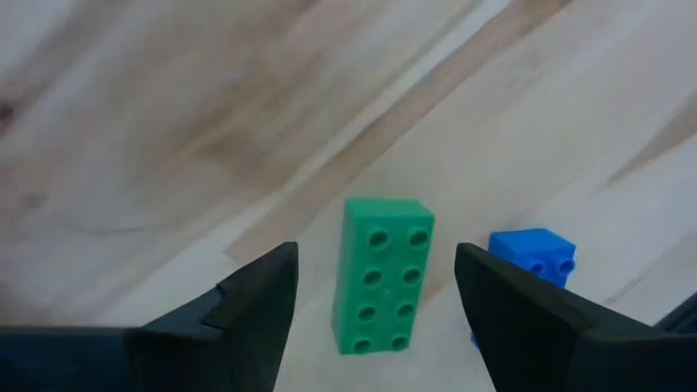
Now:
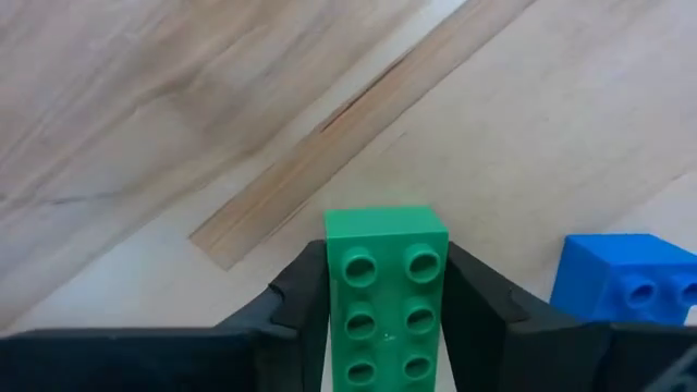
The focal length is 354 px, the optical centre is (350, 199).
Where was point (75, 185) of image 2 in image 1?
[137, 219]
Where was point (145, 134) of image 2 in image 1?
[193, 178]
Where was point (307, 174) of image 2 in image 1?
[313, 200]
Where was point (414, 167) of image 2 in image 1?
[389, 190]
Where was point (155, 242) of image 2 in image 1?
[198, 257]
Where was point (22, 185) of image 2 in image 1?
[96, 222]
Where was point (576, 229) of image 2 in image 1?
[502, 226]
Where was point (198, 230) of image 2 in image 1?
[232, 246]
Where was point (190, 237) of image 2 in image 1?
[224, 251]
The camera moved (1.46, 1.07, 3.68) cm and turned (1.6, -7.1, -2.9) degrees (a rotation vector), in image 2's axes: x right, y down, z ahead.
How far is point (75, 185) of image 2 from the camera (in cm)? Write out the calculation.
Match in image 1: (137, 219)
Lens distortion: small
Without the rotation = (137, 219) rotated by (-1.6, 7.1, 2.9) degrees = (192, 218)
Parallax in x = 192 - 75 = 117 px
Pixels from centre = 192 - 350 = -158 px
Depth = (focal length * move right - pixels from centre * move ahead) / parallax = (354 * 1.46 - (-158) * 3.68) / 117 = (516.84 - (-581.44)) / 117 = 1098.28 / 117 = 9.4 cm
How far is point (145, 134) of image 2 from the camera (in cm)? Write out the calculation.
Match in image 1: (193, 178)
Lens distortion: small
Without the rotation = (193, 178) rotated by (-1.6, 7.1, 2.9) degrees = (244, 182)
Parallax in x = 244 - 145 = 99 px
Pixels from centre = 244 - 350 = -106 px
Depth = (focal length * move right - pixels from centre * move ahead) / parallax = (354 * 1.46 - (-106) * 3.68) / 99 = (516.84 - (-390.08)) / 99 = 906.92 / 99 = 9.2 cm
